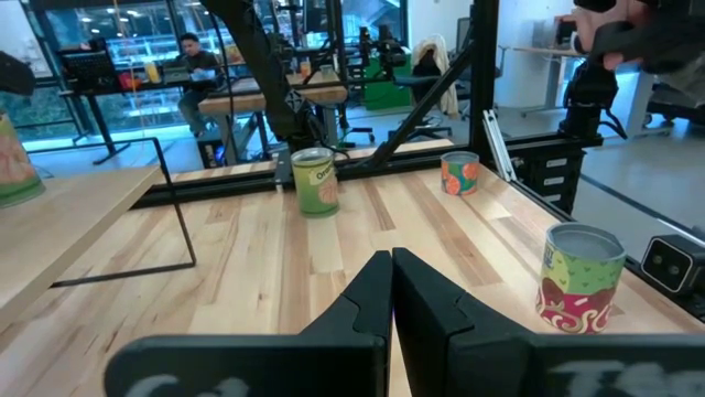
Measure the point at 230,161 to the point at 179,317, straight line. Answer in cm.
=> approximately 170 centimetres
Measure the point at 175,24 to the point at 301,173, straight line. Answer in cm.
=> approximately 381 centimetres
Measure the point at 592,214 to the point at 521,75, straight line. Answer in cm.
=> approximately 245 centimetres
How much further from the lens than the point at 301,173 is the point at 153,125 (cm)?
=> approximately 313 centimetres
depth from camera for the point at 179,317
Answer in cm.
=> approximately 40 centimetres
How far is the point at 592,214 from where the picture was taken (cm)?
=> approximately 222 centimetres
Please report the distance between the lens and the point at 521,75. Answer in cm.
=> approximately 408 centimetres
